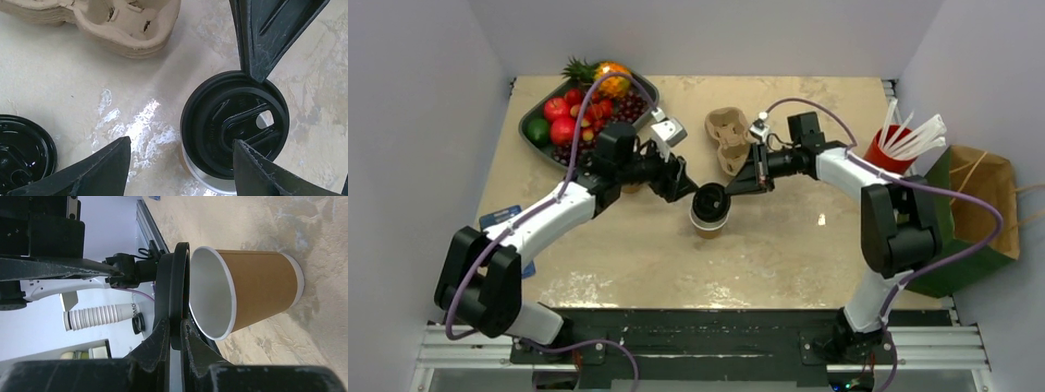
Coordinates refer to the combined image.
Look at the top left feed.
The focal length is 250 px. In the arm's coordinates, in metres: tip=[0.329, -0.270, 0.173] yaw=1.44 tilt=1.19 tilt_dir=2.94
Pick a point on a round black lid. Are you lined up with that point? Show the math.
Round black lid: at (235, 123)
Going straight down, the gripper lands at: (160, 168)
Gap right in the picture ≈ 0.045 m
Gap up in the picture ≈ 0.022 m
Picture right, in the arm's axes = (cos(yaw), sin(yaw)) = (cos(1.44), sin(1.44)) = (0.130, 0.991)
Picture up, in the arm's axes = (-sin(yaw), cos(yaw)) = (-0.991, 0.130)
Move = gap right · picture right + gap up · picture up = 0.045 · (0.130, 0.991) + 0.022 · (-0.991, 0.130) = (-0.016, 0.047) m
Goal = tip + move = (0.329, -0.270) + (-0.016, 0.047) = (0.313, -0.223) m
Distance to move = √((-0.016)² + 0.047²) = 0.050 m
Lined up (within 0.02 m)? 0.050 ≥ 0.02, so no
